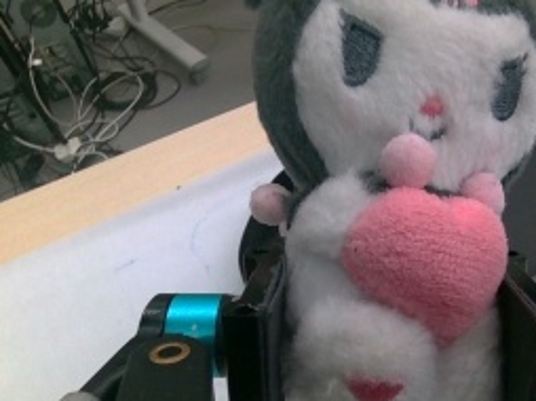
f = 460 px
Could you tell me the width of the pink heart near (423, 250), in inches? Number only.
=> 0.9
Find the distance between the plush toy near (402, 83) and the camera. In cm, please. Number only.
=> 6.6
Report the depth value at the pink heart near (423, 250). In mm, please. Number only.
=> 60
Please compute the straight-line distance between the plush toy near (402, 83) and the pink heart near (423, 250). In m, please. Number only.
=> 0.025
